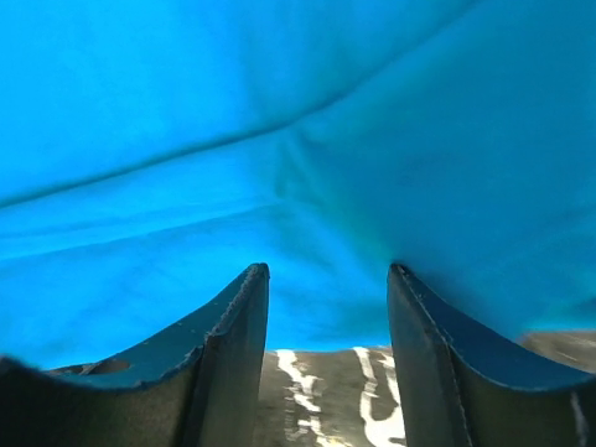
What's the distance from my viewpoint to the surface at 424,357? The surface at 424,357 sits about 3.7 in away.
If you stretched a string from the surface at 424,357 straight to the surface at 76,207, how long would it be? Roughly 7.1 in in a straight line.
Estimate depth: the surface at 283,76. Somewhere near 6.4 in.
